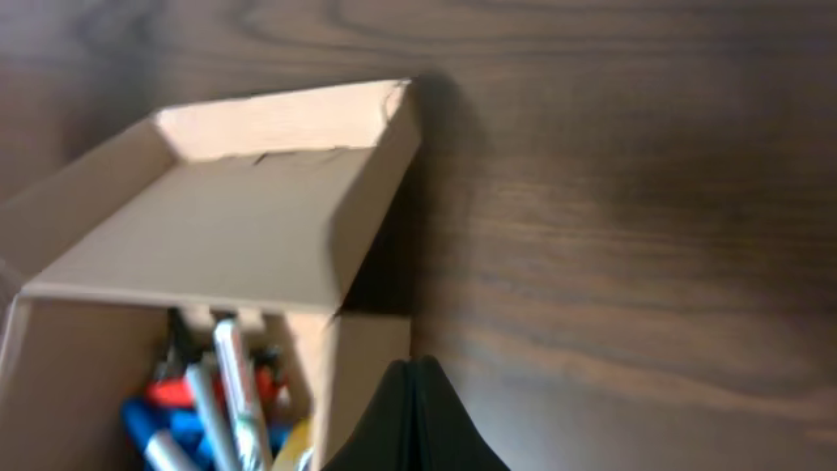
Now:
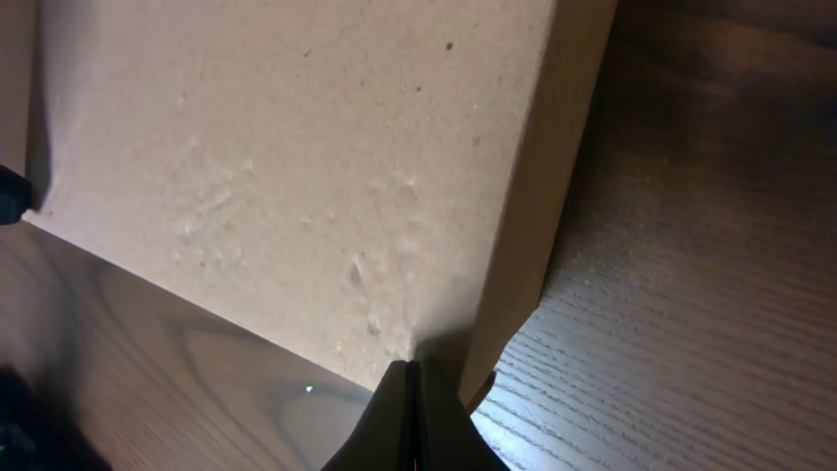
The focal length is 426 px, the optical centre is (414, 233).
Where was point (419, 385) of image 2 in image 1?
on the gripper
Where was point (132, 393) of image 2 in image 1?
out of view
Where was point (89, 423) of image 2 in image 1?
out of view
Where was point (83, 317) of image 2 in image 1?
out of view
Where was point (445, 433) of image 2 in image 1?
on the gripper
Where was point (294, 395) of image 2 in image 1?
out of view
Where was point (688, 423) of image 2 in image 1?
out of view
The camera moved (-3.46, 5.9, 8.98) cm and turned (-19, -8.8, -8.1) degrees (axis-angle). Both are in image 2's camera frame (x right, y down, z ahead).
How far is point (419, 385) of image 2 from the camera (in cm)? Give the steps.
Same point in image 1: it moves with the camera, so can't triangulate
Depth by eye ~ 8.2 cm
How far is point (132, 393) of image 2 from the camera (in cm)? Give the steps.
Same point in image 1: out of view, so can't triangulate
Depth by eye ~ 33.0 cm
